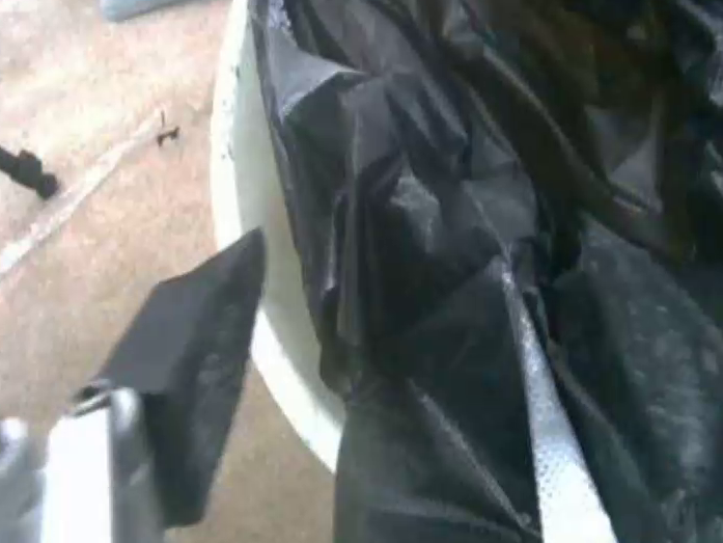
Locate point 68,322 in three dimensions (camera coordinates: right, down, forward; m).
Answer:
(-0.387, 0.050, 0.686)

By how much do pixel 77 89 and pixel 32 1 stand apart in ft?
0.982

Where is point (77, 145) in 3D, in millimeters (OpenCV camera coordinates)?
(-468, -157, 847)

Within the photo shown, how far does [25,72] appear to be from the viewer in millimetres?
958

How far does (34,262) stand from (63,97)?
0.286m

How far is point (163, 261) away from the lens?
0.711 m

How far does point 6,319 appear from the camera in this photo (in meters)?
0.702

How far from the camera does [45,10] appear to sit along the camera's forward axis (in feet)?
3.434

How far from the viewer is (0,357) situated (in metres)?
0.675

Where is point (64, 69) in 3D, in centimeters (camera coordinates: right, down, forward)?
(-55.0, -28.3, 94.8)

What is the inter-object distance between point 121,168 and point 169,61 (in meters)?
0.201

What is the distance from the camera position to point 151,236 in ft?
2.418

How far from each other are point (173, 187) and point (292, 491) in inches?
16.00

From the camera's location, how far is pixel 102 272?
718mm

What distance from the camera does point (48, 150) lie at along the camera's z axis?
851 mm

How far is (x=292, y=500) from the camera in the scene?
560mm
